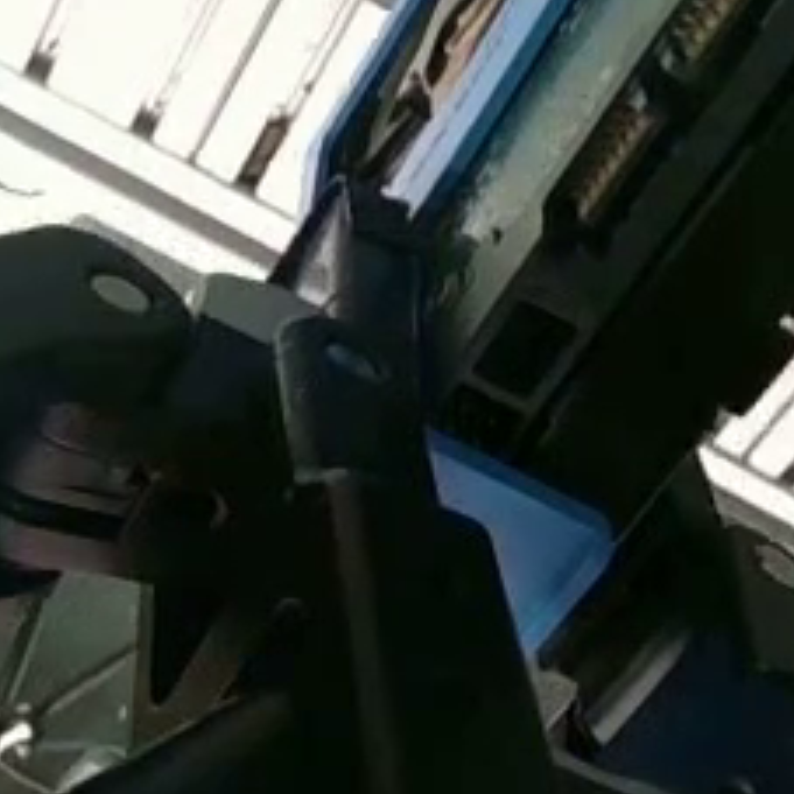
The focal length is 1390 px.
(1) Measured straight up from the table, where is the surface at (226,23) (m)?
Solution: Its height is 0.000 meters.
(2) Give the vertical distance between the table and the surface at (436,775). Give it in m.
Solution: It's 0.407 meters up.
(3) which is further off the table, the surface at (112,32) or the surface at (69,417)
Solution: The surface at (69,417) is higher.
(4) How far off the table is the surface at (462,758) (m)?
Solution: Its height is 0.405 meters.
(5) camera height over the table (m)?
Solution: The camera is at 0.462 meters.
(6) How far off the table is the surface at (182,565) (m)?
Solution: It's 0.374 meters up.
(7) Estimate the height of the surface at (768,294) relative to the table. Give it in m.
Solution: It's 0.349 meters up.
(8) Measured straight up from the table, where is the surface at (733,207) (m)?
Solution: Its height is 0.349 meters.
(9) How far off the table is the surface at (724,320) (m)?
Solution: It's 0.349 meters up.
